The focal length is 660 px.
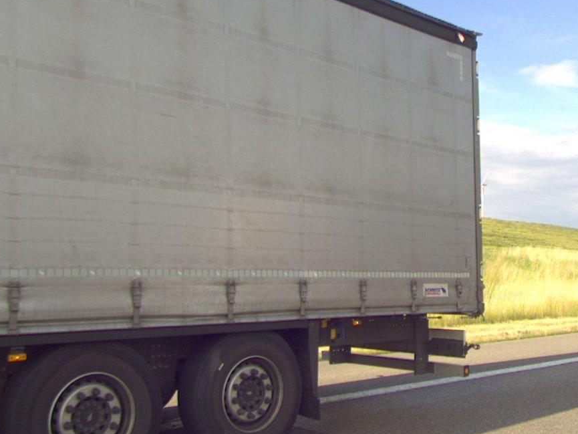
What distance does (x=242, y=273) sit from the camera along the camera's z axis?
508 cm

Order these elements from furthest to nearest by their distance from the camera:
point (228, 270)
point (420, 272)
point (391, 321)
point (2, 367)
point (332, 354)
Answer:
point (332, 354)
point (391, 321)
point (420, 272)
point (228, 270)
point (2, 367)

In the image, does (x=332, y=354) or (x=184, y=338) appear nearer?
(x=184, y=338)

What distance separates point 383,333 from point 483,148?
223cm

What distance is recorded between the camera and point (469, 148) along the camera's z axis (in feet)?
23.1

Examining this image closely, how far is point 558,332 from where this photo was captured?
15.9 metres

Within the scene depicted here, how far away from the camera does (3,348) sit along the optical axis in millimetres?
4234

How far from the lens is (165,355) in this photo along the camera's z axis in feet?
16.8

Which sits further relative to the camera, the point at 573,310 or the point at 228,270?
the point at 573,310

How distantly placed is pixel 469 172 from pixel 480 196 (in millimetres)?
299

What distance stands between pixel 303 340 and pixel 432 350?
2200 mm

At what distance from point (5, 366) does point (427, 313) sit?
4.30 metres

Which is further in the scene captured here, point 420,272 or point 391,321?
point 391,321

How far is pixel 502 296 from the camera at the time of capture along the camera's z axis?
24571mm

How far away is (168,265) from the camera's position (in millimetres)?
4709

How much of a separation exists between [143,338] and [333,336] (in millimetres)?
2009

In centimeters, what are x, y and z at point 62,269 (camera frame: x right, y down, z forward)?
(-142, 33, 424)

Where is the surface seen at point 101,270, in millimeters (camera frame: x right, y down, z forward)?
(-1222, 341, 4383)

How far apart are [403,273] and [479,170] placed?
1.67m

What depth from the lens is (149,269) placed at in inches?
181

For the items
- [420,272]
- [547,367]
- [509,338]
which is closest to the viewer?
[420,272]

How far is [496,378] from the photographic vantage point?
28.6ft

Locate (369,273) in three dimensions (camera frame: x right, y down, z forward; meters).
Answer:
(0.73, 0.49, 5.95)
